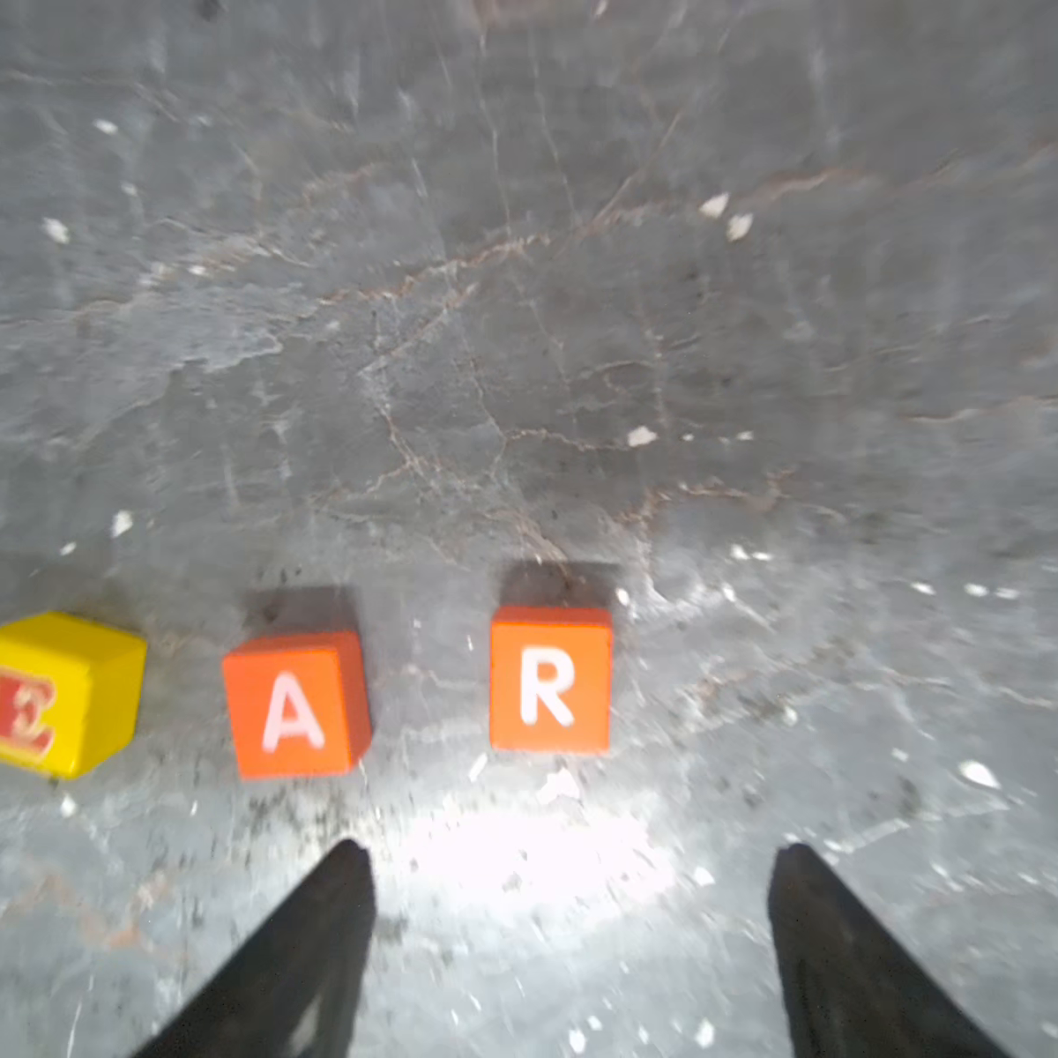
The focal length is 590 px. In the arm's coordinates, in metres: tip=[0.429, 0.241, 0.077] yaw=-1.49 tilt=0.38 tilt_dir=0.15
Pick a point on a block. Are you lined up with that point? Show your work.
Block: pixel (296, 707)
Going straight down, the gripper lands at: (591, 737)
Error right in the image: about -0.072 m
Error up in the image: about 0.006 m
Image right, in the arm's axes = (cos(yaw), sin(yaw)) = (cos(-1.49), sin(-1.49)) = (0.081, -0.997)
Image up, in the arm's axes = (-sin(yaw), cos(yaw)) = (0.997, 0.081)
Move = error right * image right + error up * image up = -0.072 * (0.081, -0.997) + 0.006 * (0.997, 0.081) = (0.000, 0.072) m
Goal = tip + move = (0.429, 0.241) + (0.000, 0.072) = (0.429, 0.313) m
Distance to move = sqrt(0.000^2 + 0.072^2) = 0.072 m
Lined up (within 0.02 m)? 0.072 >= 0.02, so no
